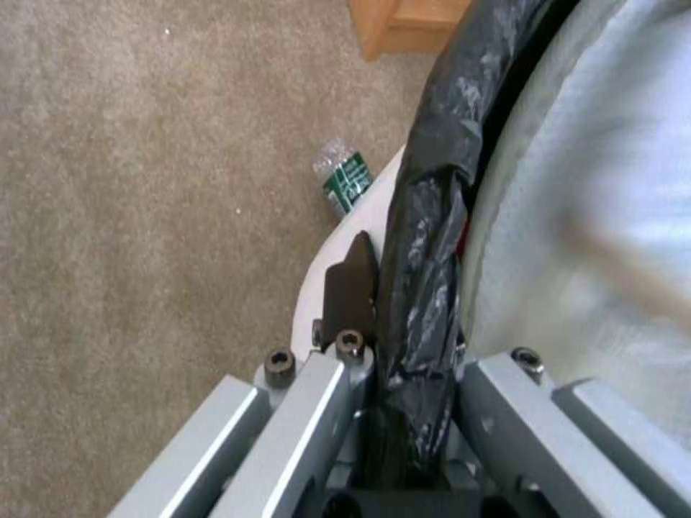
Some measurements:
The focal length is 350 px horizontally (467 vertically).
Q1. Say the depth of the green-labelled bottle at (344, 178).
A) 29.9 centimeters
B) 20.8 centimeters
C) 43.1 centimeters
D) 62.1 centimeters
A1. C)

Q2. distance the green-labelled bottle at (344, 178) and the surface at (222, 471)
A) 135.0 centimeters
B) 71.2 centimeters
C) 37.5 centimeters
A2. C)

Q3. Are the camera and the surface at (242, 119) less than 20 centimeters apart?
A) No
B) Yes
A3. A)

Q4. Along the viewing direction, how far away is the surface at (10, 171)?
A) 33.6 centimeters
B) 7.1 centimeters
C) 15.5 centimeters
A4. A)

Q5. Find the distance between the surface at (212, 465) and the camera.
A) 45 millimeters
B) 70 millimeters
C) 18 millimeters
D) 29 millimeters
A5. B)

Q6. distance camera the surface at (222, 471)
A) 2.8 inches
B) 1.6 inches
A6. A)

